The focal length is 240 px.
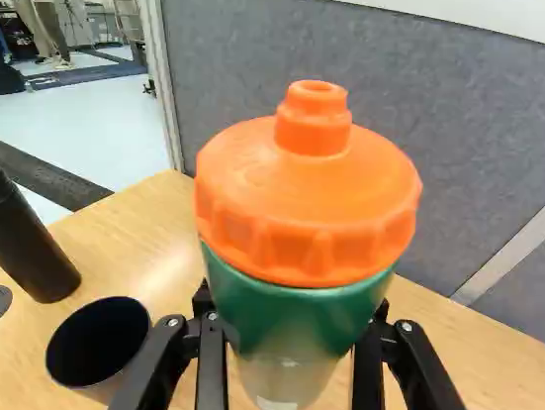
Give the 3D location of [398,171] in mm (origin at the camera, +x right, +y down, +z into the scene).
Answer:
(34, -9, 62)

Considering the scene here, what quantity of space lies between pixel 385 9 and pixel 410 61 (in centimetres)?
8.5

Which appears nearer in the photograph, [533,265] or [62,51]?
[533,265]

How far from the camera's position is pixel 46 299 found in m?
0.41

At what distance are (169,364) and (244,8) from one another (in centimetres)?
56.2

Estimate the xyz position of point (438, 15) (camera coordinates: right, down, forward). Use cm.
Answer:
(23.2, -26.5, 31.9)

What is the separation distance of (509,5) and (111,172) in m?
2.32

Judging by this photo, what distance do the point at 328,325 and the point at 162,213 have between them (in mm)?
634

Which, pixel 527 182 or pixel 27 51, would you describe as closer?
pixel 527 182

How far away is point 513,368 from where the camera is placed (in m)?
0.39

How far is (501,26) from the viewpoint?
0.946 ft

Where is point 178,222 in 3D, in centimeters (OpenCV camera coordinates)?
(-23.6, 4.5, 60.9)

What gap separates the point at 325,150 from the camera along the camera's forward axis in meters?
0.06

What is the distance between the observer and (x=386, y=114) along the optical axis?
0.42 meters

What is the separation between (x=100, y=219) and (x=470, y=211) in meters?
0.81

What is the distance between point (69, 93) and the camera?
3.22 meters

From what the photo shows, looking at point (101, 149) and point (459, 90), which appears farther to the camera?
point (101, 149)

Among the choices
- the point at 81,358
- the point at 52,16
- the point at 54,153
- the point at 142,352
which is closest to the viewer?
the point at 142,352

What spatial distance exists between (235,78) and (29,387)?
0.64 meters

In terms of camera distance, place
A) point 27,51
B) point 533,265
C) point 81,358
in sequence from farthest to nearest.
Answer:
point 27,51, point 533,265, point 81,358

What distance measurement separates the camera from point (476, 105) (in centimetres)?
34.6

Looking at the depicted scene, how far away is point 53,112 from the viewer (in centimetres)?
272.5

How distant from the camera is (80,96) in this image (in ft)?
10.48
